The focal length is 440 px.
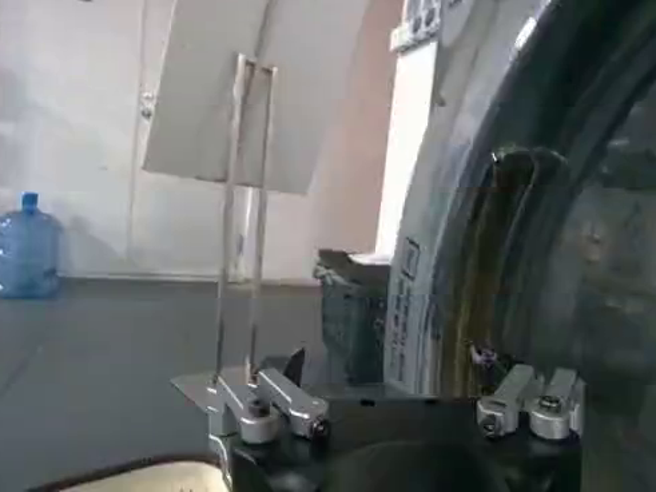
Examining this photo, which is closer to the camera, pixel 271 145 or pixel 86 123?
pixel 271 145

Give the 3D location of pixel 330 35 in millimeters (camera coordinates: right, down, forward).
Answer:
(9, -512, 1090)

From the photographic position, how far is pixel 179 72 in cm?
98.1

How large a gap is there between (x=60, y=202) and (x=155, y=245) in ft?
1.265

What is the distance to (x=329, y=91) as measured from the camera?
1.140 metres

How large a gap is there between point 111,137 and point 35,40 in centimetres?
41.7

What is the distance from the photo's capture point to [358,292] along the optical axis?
106.9 centimetres

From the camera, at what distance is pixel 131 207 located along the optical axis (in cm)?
194.2

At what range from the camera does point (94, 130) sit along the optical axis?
1876 mm

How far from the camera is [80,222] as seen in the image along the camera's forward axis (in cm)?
190.2

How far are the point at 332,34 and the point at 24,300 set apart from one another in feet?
4.646

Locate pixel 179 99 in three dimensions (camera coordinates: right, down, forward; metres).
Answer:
(-0.319, -0.317, 0.998)

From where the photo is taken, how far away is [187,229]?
6.575 feet

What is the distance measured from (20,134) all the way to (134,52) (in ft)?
1.753

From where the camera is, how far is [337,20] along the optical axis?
1.086 metres

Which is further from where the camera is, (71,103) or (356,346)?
(71,103)

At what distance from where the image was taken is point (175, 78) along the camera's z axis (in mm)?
981

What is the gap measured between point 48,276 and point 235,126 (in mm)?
1106

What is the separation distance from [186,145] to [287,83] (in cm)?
28.1

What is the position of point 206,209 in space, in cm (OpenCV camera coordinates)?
(-52.9, -16.1, 201.1)

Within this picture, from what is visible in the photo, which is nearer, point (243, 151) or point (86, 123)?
point (243, 151)
